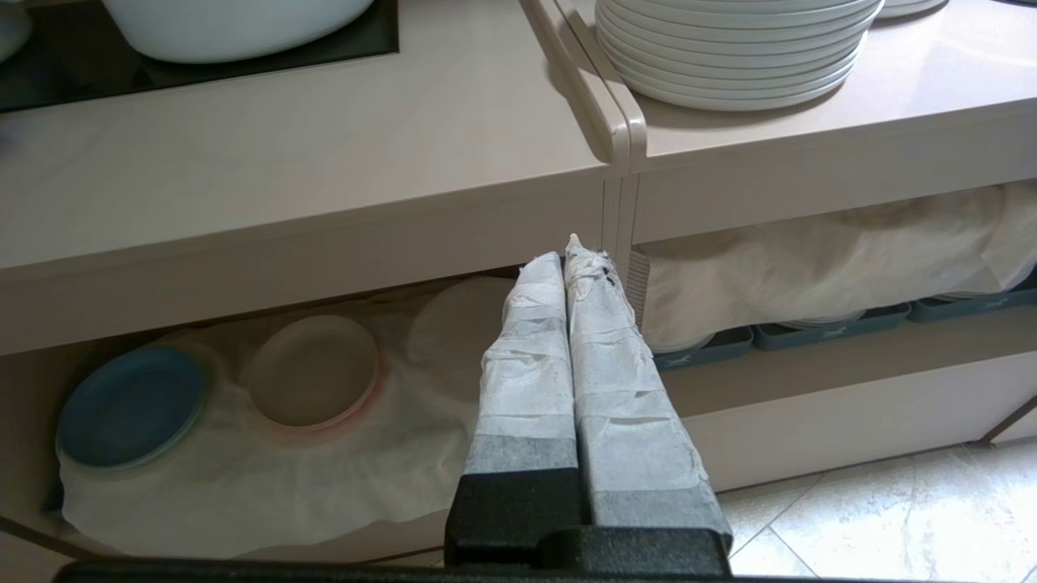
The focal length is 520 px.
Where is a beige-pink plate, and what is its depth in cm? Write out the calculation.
Location: (313, 372)
Edges: (259, 411), (369, 332)
Apparent size = √((369 - 259)² + (411 - 332)²) = 135 px
True size ≈ 19.2 cm
Distance from the camera = focal length · true size / apparent size = 520 · 19.2 / 135 = 74.0 cm
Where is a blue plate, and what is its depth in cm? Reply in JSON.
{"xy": [130, 406], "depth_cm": 78.0}
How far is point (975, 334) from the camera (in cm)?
85.8
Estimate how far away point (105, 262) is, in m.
0.396
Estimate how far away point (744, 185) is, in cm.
45.3
